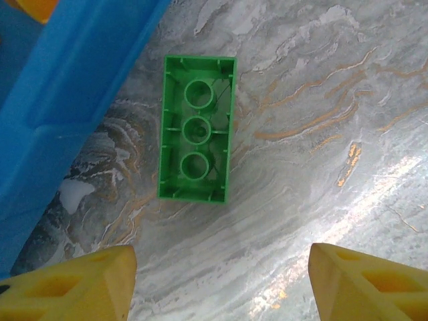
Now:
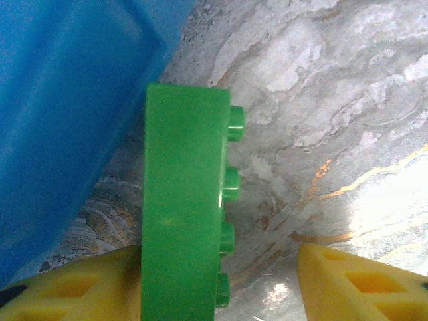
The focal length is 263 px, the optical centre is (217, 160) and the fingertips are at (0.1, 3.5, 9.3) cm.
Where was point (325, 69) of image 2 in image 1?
[270, 18]
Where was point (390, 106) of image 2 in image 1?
[313, 41]
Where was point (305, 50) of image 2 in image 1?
[256, 7]
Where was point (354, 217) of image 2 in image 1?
[296, 118]
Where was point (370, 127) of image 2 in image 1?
[301, 55]
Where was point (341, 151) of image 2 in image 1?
[284, 72]
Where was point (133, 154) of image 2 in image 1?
[143, 82]
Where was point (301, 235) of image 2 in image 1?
[262, 134]
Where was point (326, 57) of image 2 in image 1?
[270, 11]
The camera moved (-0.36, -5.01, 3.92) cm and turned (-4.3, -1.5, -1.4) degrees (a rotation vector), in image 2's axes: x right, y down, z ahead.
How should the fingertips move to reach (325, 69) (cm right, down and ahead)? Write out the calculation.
Same point in image 1: (270, 18)
Lens distortion: small
With the camera's turn undone = (270, 18) rotated by (4.3, 1.5, 1.4) degrees = (284, -8)
Shift in y = -8 - 69 = -77 px
Pixels from centre = -8 - 160 = -168 px
Depth = (focal length * move down - pixels from centre * move ahead) / shift = (263 * (-5.01) - (-168) * 3.92) / (-77) = (-1317.63 - (-658.56)) / (-77) = -659.07 / (-77) = 8.6 cm
Right of the camera = (x - centre x) * depth / focal length = (325 - 217) * 8.6 / 263 = 3.5 cm
Down from the camera = (y - centre y) * depth / focal length = (69 - 160) * 8.6 / 263 = -3.0 cm
Offset = (right, down, depth) - fingertips = (3.5, -3.0, 8.6) - (0.1, 3.5, 9.3) = (3.4, -6.5, -0.7) cm
Between the fingers? no
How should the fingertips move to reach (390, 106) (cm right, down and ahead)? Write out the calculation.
Same point in image 1: (313, 41)
Lens distortion: small
With the camera's turn undone = (313, 41) rotated by (4.3, 1.5, 1.4) degrees = (328, 18)
Shift in y = 18 - 106 = -88 px
Pixels from centre = 18 - 160 = -142 px
Depth = (focal length * move down - pixels from centre * move ahead) / shift = (263 * (-5.01) - (-142) * 3.92) / (-88) = (-1317.63 - (-556.64)) / (-88) = -760.99 / (-88) = 8.6 cm
Right of the camera = (x - centre x) * depth / focal length = (390 - 217) * 8.6 / 263 = 5.7 cm
Down from the camera = (y - centre y) * depth / focal length = (106 - 160) * 8.6 / 263 = -1.8 cm
Offset = (right, down, depth) - fingertips = (5.7, -1.8, 8.6) - (0.1, 3.5, 9.3) = (5.6, -5.3, -0.7) cm
Between the fingers? no
